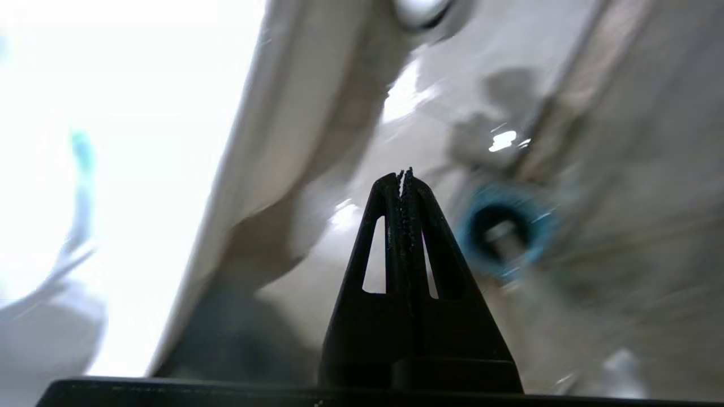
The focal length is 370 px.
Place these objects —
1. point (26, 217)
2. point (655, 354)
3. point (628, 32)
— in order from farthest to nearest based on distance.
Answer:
point (655, 354)
point (628, 32)
point (26, 217)

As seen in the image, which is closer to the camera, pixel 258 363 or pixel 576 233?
pixel 576 233

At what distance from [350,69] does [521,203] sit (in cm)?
33.6

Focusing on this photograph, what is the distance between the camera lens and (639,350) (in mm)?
595

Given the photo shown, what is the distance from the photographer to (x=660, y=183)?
20.67 inches

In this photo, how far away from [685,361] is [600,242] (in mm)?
247

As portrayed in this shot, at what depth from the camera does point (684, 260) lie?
0.544m

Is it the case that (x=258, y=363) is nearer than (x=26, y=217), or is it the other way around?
(x=26, y=217)

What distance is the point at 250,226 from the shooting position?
68.9 cm

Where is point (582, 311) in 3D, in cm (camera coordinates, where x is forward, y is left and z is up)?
(59.8, -36.5, -17.7)

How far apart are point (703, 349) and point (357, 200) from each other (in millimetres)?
603

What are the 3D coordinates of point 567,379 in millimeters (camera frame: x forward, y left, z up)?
(627, -356, -303)

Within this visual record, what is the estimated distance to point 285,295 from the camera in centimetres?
71.4

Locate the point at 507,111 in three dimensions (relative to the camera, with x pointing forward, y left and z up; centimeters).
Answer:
(55.7, -22.3, 14.2)

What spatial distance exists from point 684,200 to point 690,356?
263mm

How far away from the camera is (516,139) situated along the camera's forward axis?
564 millimetres

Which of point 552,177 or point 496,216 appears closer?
point 496,216

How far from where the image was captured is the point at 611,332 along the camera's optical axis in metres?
0.596

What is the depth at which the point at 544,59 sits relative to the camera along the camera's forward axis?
1.744 feet

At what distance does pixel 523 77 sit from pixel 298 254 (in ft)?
1.574

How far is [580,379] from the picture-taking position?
627mm

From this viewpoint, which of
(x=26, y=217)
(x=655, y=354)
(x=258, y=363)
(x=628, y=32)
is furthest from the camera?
(x=258, y=363)

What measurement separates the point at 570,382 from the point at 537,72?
52.1 cm
